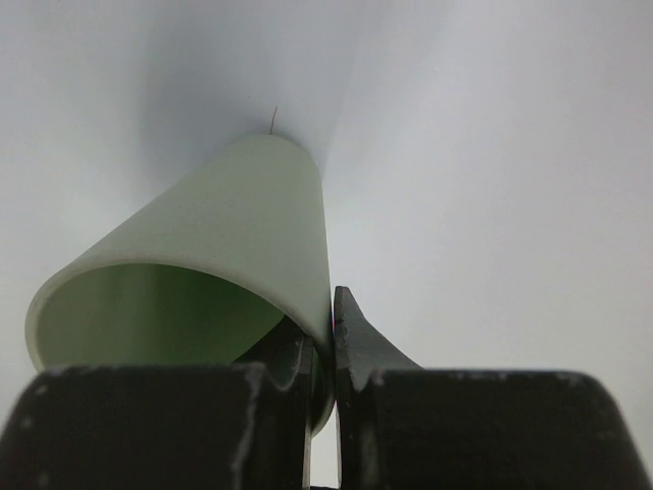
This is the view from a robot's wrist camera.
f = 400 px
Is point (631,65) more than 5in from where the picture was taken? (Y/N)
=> Y.
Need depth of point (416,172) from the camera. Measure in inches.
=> 8.8in from the camera.
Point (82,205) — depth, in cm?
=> Approximately 22.1cm.
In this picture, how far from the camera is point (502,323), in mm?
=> Somewhere near 284mm.
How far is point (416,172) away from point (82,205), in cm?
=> They're about 18.8cm apart.
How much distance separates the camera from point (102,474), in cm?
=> 3.0cm.
